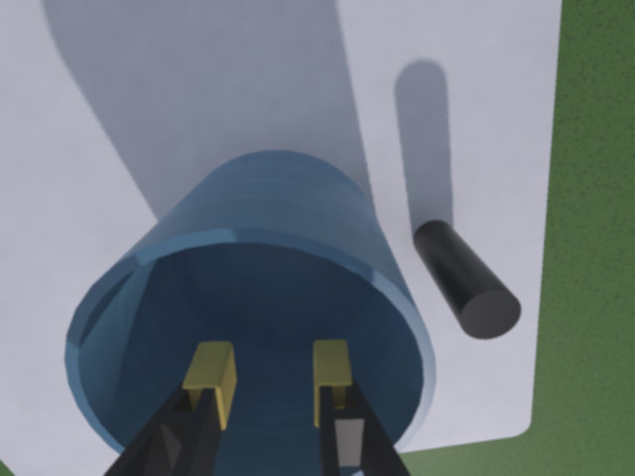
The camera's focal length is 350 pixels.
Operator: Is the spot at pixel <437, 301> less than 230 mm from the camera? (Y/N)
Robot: Y
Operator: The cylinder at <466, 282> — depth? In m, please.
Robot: 0.110 m
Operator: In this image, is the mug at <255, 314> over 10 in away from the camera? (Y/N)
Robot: N
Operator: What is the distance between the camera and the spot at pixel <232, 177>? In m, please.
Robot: 0.106 m
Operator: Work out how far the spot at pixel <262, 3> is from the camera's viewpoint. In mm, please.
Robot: 118 mm
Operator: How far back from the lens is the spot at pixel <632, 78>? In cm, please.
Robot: 13.1 cm
